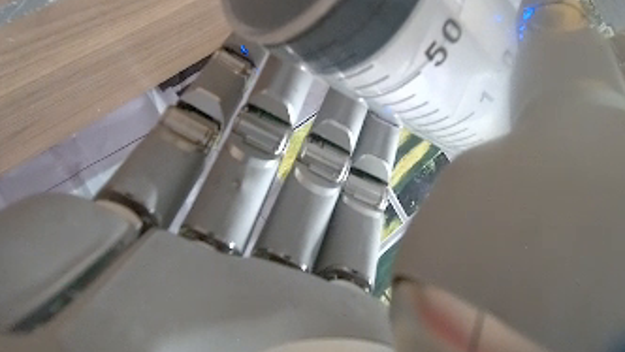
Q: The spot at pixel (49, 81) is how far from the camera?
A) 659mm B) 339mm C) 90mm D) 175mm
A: B) 339mm
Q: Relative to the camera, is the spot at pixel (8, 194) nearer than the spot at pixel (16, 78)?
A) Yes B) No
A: B) No
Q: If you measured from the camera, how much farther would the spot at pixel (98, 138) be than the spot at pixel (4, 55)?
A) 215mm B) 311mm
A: A) 215mm
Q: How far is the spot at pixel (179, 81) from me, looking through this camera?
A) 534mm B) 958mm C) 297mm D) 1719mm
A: A) 534mm
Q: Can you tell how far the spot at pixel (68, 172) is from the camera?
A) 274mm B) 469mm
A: B) 469mm
